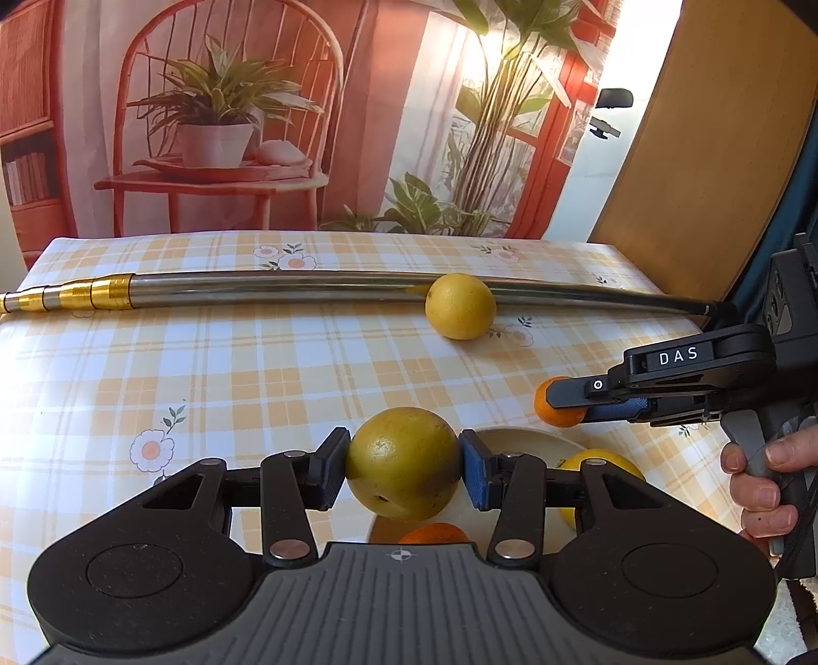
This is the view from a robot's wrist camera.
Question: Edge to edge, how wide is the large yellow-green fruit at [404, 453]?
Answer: 3.9 centimeters.

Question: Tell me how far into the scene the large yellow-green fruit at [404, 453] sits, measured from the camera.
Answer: 12.0 centimeters.

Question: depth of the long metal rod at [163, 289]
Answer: 26.6 centimeters.

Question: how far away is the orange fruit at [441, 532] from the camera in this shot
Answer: 16.6 centimeters.

